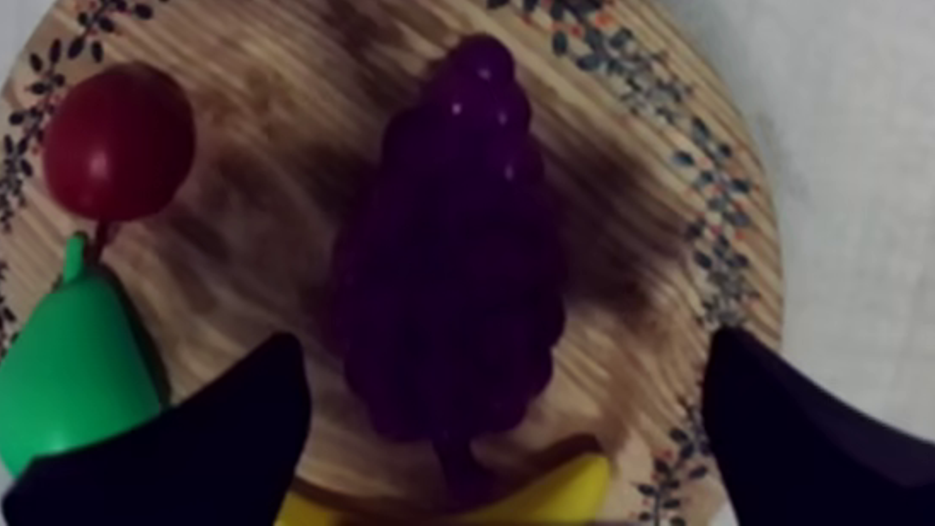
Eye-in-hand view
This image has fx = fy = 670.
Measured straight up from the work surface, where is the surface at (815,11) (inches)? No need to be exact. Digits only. 0
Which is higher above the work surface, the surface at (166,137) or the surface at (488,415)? surface at (488,415)
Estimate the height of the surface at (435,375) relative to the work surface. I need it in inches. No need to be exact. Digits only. 2
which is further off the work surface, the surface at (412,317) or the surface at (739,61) surface at (412,317)
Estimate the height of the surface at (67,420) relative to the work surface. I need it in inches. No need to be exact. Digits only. 2
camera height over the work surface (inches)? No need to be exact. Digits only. 8
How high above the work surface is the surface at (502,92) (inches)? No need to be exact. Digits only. 1
